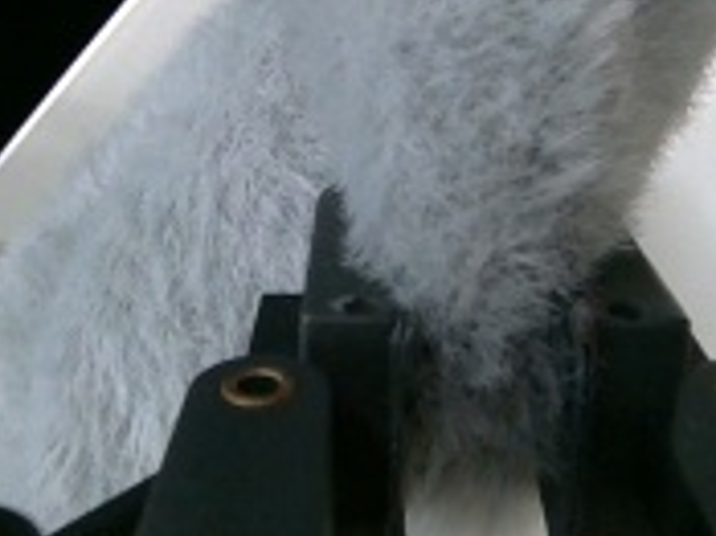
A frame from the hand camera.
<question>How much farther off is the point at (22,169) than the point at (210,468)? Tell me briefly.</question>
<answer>Roughly 0.18 m farther from the camera.</answer>
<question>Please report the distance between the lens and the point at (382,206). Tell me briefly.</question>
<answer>Roughly 0.09 m from the viewpoint.</answer>
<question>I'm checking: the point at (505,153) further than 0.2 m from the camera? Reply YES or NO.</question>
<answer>NO</answer>
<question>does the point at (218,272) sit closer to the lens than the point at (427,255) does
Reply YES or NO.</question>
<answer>NO</answer>
